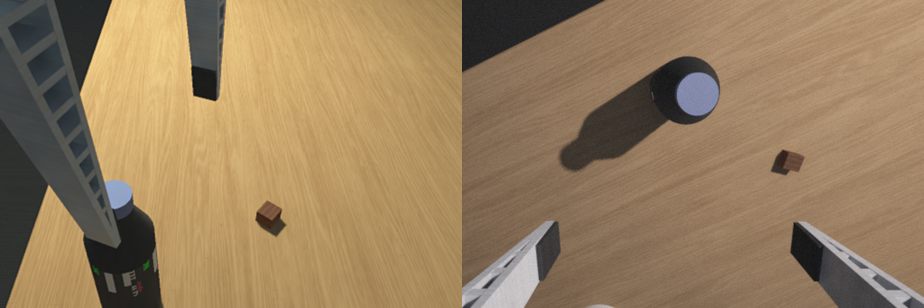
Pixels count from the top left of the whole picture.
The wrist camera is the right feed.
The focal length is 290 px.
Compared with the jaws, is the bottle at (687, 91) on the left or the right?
I'd say right.
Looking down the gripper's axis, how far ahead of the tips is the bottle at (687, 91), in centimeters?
Roughly 8.3cm ahead of the tips.
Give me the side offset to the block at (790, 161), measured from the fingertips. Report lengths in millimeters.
I'd say 163mm right.
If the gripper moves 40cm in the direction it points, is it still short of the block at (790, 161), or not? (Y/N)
N
